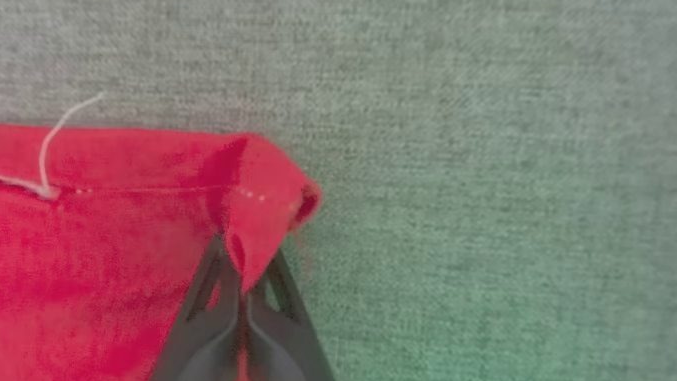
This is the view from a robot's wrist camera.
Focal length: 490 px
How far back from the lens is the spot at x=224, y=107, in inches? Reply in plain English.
The spot at x=224, y=107 sits 3.6 inches from the camera.

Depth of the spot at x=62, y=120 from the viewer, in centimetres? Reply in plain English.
The spot at x=62, y=120 is at a depth of 8.8 centimetres.

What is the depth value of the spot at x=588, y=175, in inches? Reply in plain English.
From the lens, the spot at x=588, y=175 is about 3.9 inches away.

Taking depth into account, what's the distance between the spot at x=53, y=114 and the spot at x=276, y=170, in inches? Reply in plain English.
The spot at x=53, y=114 and the spot at x=276, y=170 sit about 1.8 inches from each other.

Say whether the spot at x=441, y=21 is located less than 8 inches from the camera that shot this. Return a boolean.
true

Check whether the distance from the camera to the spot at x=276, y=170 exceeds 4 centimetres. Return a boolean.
true

